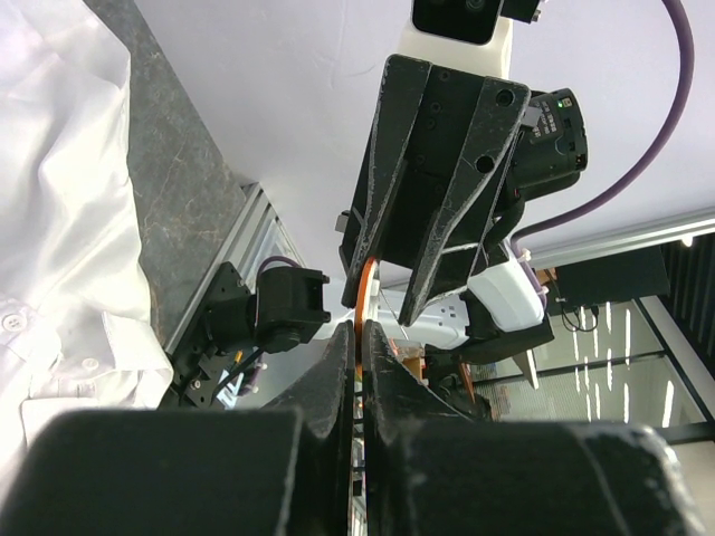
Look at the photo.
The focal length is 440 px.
How far is point [222, 262] from where the picture was taken (cm)? -> 59.2 centimeters
What distance separates point [134, 211] from the camera (cm)? -> 43.5 centimeters
Based on this photo, what's the distance between point [468, 51] and point [460, 112] (cm)? -> 3.4 centimeters
